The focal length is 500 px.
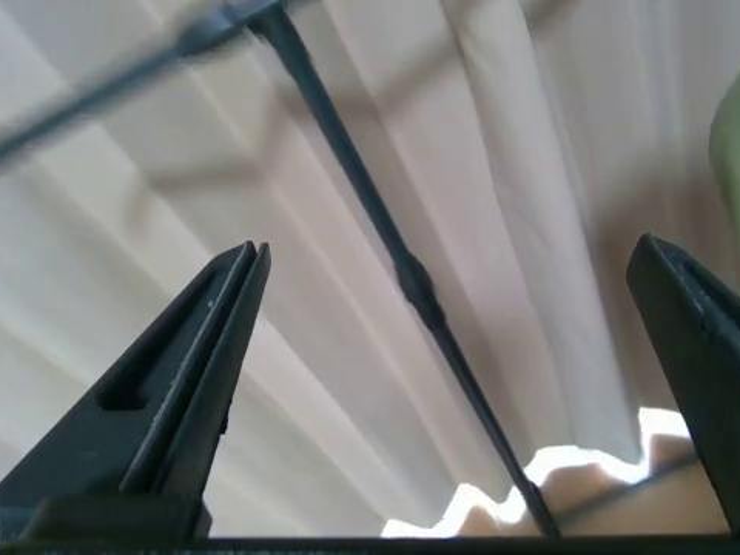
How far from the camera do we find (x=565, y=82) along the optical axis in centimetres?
59.3

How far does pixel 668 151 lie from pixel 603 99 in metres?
0.129

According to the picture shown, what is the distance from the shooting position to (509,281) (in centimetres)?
79.3

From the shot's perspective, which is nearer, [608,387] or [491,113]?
[491,113]

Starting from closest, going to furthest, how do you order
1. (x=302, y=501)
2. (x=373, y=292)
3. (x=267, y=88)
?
1. (x=267, y=88)
2. (x=373, y=292)
3. (x=302, y=501)

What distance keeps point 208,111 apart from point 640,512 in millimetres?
1043

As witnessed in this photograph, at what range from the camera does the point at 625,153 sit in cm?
63.9

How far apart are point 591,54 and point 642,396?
2.344 ft

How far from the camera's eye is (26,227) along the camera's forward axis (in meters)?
0.615

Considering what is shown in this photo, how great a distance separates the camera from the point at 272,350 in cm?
74.3

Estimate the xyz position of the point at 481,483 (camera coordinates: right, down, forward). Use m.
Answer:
(0.233, 0.433, 1.055)

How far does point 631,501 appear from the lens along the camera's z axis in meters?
0.985

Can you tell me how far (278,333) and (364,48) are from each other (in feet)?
1.265

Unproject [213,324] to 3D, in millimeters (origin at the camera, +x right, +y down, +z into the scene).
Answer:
(-38, 11, 125)

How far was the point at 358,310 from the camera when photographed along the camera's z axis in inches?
31.09

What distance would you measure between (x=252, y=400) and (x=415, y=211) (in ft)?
1.372

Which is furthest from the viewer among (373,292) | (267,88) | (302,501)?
(302,501)

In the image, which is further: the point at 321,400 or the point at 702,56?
the point at 321,400

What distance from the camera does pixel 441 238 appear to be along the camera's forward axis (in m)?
0.751

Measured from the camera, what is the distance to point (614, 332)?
2.565 feet

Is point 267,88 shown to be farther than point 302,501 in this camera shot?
No

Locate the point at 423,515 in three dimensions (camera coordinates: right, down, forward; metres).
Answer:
(0.111, 0.510, 1.079)

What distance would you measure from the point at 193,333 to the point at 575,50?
59.9 cm
